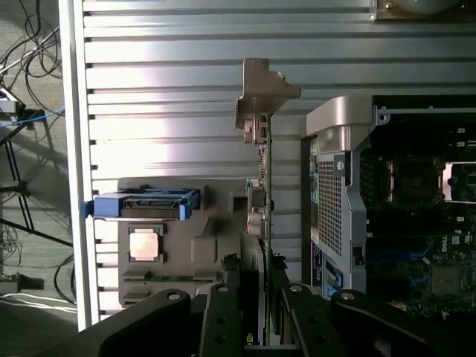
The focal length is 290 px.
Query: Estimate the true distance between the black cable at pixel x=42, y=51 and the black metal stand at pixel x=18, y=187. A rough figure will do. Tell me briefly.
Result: I get 24 inches.
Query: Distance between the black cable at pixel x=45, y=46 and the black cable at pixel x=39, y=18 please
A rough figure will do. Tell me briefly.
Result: 5 inches
